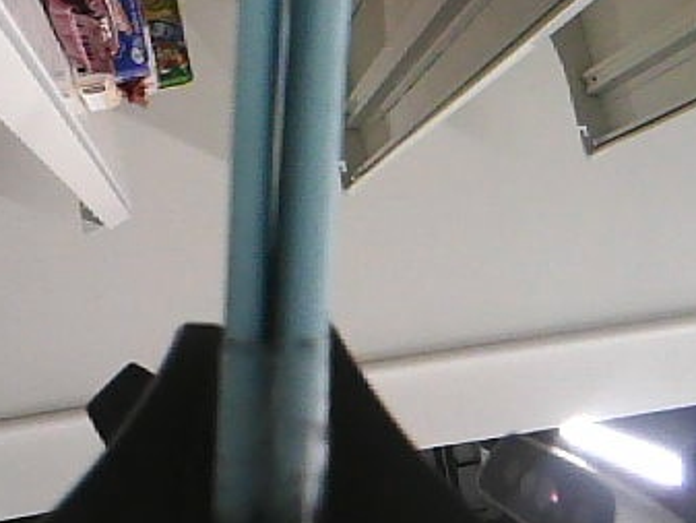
Depth to the surface at (x=312, y=373), please. Measure in m.
0.095
So how far is the surface at (x=312, y=373) from the surface at (x=331, y=112)? Measure in m.
0.024
For the surface at (x=34, y=325) and the surface at (x=630, y=383), whose distance to the camera is larger?
surface at (x=630, y=383)
How far is it from the surface at (x=34, y=325) over to the surface at (x=168, y=480)? Measure in m.
1.241
Compare the depth of the surface at (x=331, y=112) and the surface at (x=604, y=176). Which is farther?
surface at (x=604, y=176)
Tell me the distance between the camera and the surface at (x=168, y=480). Measure in m.
0.080
